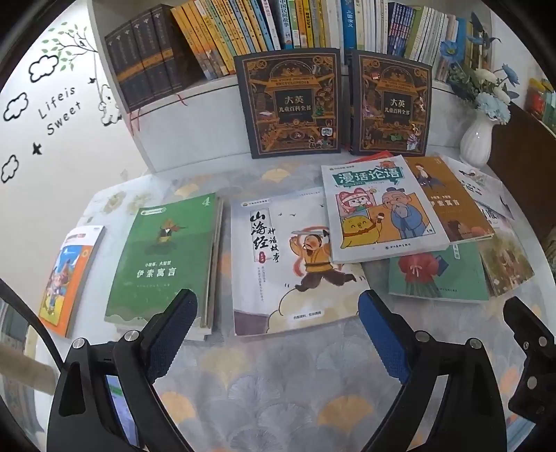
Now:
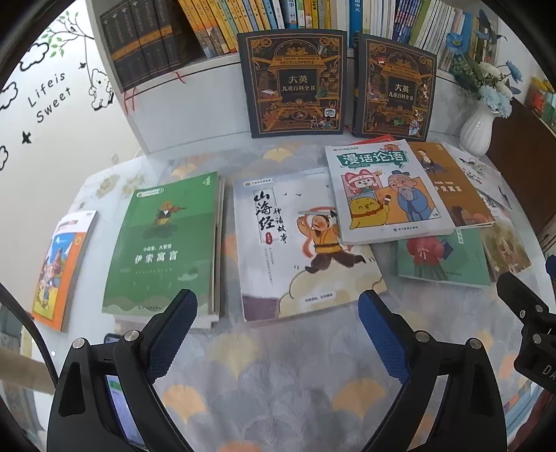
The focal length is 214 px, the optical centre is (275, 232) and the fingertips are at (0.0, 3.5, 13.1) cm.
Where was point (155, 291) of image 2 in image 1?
[153, 304]
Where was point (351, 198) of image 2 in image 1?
[344, 217]
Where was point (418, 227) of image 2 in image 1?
[411, 244]
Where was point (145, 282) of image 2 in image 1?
[145, 295]
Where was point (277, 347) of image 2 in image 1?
[266, 361]
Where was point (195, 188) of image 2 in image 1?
[195, 208]
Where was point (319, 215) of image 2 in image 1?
[312, 235]
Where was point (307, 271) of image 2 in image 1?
[297, 289]
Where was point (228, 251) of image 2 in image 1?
[223, 268]
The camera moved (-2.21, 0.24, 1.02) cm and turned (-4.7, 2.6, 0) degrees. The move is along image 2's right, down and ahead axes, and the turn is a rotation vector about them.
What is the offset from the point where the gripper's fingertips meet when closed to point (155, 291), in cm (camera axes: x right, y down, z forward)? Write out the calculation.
In image 1: (153, 304)
Lens distortion: too large to triangulate
Estimated depth ≈ 21.6 cm
Right of the camera ≈ -14.1 cm
Down from the camera ≈ 7.0 cm
Offset = (right, down, depth) − fingertips = (-14.1, 7.0, 21.6) − (0.0, 3.5, 13.1) = (-14.1, 3.5, 8.5) cm
Would the fingertips close on that exact spot? no
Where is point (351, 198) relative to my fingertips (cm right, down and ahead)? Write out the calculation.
In image 1: (344, 217)
Lens distortion: too large to triangulate
Estimated depth ≈ 28.5 cm
Right of the camera ≈ 10.6 cm
Down from the camera ≈ -4.7 cm
Offset = (right, down, depth) − fingertips = (10.6, -4.7, 28.5) − (0.0, 3.5, 13.1) = (10.6, -8.2, 15.4) cm
Would the fingertips close on that exact spot? no
